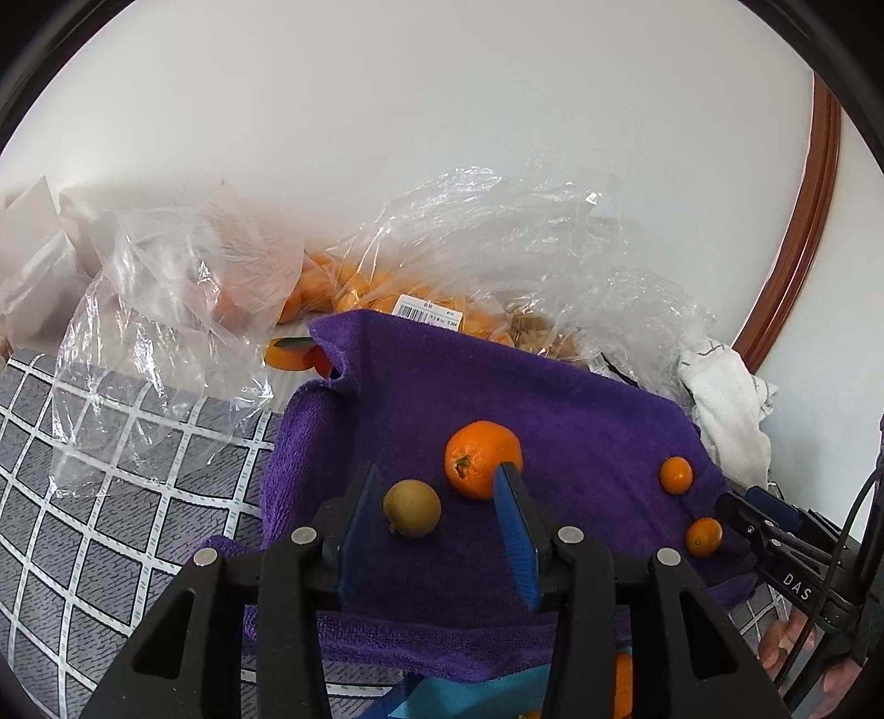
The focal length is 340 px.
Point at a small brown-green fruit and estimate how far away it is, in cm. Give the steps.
Pixel: (412, 508)
Edges: (387, 517), (439, 498)
Size in pixels = sqrt((439 - 387)^2 + (517 - 498)^2) = 55 px
Physical size: about 2.5 cm
Distance from the camera = focal length * physical size / size in pixels = 340 * 2.5 / 55 = 15.5 cm
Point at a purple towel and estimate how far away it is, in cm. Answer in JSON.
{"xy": [553, 399], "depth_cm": 27.1}
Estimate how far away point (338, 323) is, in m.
0.218
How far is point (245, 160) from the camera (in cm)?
25.4
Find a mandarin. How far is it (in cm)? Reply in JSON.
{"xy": [481, 457], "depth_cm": 16.5}
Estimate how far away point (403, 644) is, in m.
0.089
